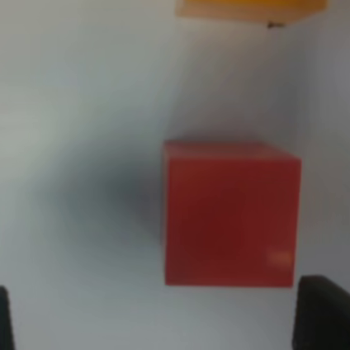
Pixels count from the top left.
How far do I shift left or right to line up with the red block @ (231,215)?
Compared with the fingertips, the red block @ (231,215) sits off to the side by 2.5 centimeters to the right.
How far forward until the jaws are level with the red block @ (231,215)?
The forward distance from the fingertips along the gripper's pointing direction to the red block @ (231,215) is 2.9 centimeters.
